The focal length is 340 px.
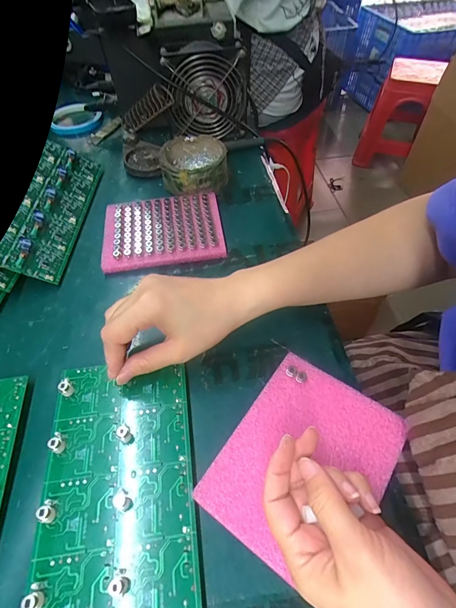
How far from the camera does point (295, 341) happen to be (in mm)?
328

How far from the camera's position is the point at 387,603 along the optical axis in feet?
0.515

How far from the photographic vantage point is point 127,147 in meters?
0.493

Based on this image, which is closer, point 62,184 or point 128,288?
point 128,288

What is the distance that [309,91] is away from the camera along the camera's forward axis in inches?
35.04

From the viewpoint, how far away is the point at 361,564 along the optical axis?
0.165 m

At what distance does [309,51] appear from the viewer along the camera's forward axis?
0.810 metres

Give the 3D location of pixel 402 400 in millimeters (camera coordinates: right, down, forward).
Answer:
(161, 89, 312)

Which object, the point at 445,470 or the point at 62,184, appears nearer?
the point at 445,470

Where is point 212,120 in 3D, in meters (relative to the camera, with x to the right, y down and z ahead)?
(-0.023, -0.268, 0.493)

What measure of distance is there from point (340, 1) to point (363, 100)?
40.4 cm

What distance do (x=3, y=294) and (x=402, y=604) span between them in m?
0.397

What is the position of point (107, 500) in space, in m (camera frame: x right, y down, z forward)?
(-0.085, 0.139, 0.239)

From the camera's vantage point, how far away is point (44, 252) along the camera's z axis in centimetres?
37.4

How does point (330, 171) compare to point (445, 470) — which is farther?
point (330, 171)

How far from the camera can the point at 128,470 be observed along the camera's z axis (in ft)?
0.824

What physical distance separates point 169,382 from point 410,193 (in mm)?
1424

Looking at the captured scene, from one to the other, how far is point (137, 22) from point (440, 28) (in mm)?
1380

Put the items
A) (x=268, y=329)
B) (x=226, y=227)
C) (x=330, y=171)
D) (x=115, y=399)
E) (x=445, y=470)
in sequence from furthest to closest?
1. (x=330, y=171)
2. (x=226, y=227)
3. (x=268, y=329)
4. (x=115, y=399)
5. (x=445, y=470)

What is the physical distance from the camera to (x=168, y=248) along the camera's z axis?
1.244 feet

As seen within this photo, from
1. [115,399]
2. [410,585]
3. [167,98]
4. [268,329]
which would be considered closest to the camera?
[410,585]

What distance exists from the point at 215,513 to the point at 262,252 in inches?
10.48

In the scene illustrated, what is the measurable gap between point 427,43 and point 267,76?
0.812 metres
